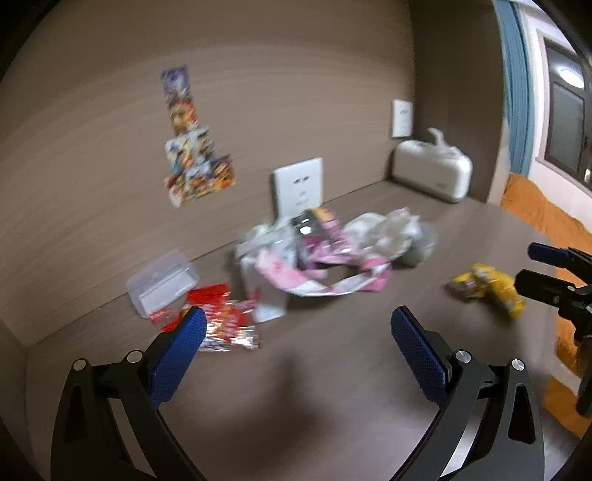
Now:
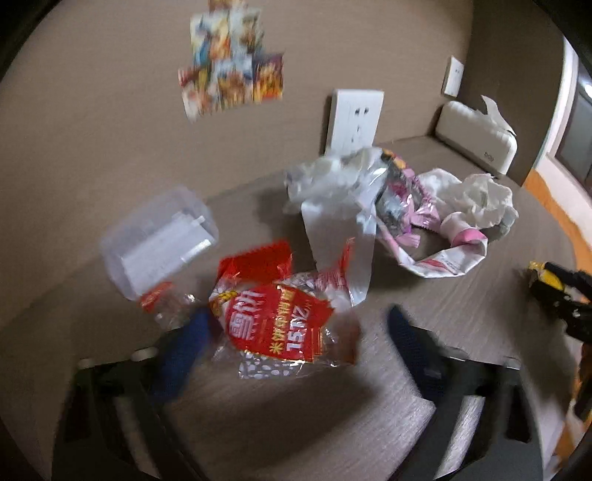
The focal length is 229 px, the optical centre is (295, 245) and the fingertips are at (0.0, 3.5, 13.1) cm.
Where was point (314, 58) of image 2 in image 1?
[254, 150]
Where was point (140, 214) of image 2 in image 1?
[150, 266]
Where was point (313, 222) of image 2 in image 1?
[247, 269]
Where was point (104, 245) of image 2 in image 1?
[129, 285]
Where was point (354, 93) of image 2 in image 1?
[291, 167]
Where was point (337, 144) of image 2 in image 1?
[286, 210]
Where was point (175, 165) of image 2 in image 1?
[170, 236]
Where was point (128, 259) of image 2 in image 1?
[142, 294]
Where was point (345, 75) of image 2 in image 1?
[288, 153]
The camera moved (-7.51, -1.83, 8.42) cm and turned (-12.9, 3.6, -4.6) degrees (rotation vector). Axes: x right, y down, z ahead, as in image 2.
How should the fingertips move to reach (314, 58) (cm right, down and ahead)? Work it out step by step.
Match in image 1: (254, 150)
Lens distortion: too large to triangulate
Depth ≈ 15.2 cm
Right of the camera ≈ 1.7 cm
Down from the camera ≈ -16.6 cm
From the fingertips = (right, down, depth) - fingertips = (1.7, -16.6, 15.2) - (0.0, 3.5, 13.1) = (1.7, -20.1, 2.1) cm
Between the fingers? no
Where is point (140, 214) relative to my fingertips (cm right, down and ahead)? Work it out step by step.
Match in image 1: (150, 266)
Lens distortion: too large to triangulate
Depth ≈ 15.8 cm
Right of the camera ≈ -13.1 cm
Down from the camera ≈ -2.6 cm
From the fingertips = (right, down, depth) - fingertips = (-13.1, -2.6, 15.8) - (0.0, 3.5, 13.1) = (-13.1, -6.1, 2.7) cm
Between the fingers? no
